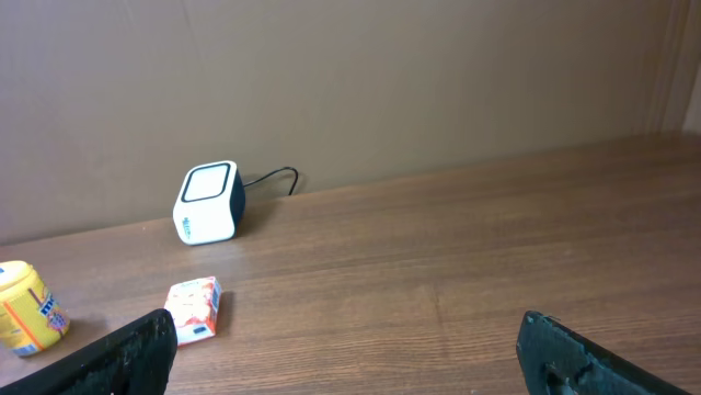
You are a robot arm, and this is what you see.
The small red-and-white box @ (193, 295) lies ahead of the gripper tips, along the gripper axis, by 23 centimeters.
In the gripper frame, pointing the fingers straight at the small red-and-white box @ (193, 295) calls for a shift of 17 centimeters to the left and 18 centimeters down.
